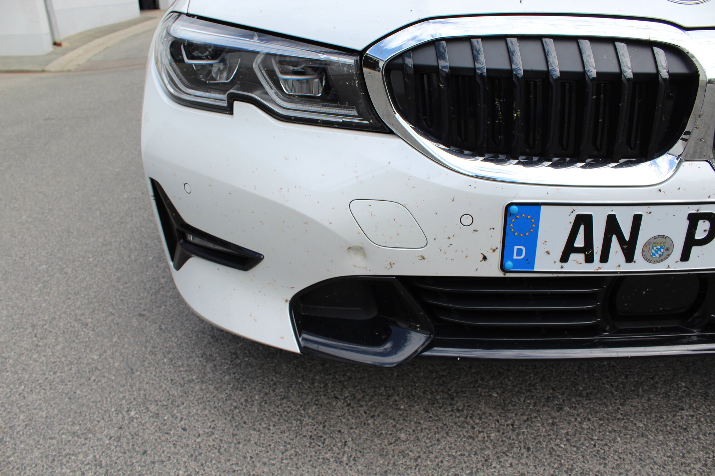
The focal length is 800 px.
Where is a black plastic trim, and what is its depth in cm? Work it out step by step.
Pixel: (189, 249)
Endpoints: (152, 197), (246, 270)
Size in pixels = sqrt((246 - 152)^2 + (270 - 197)^2) = 119 px
True size ≈ 21.1 cm
Depth = focal length * true size / size in pixels = 800 * 21.1 / 119 = 141.8 cm
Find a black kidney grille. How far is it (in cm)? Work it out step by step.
Pixel: (546, 96)
Endpoints: (387, 88), (692, 103)
Size in pixels = sqrt((692 - 387)^2 + (103 - 88)^2) = 305 px
True size ≈ 46.5 cm
Depth = focal length * true size / size in pixels = 800 * 46.5 / 305 = 122.0 cm
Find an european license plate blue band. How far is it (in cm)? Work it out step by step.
Pixel: (520, 237)
Endpoints: (516, 270), (524, 205)
Size in pixels = sqrt((524 - 516)^2 + (270 - 205)^2) = 65 px
True size ≈ 10.2 cm
Depth = focal length * true size / size in pixels = 800 * 10.2 / 65 = 125.5 cm
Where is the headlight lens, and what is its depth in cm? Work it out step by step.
Pixel: (259, 74)
Endpoints: (154, 48), (386, 129)
Size in pixels = sqrt((386 - 154)^2 + (129 - 48)^2) = 246 px
True size ≈ 39.4 cm
Depth = focal length * true size / size in pixels = 800 * 39.4 / 246 = 128.1 cm
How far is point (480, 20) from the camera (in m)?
1.214
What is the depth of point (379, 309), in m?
1.352
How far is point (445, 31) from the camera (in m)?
1.212
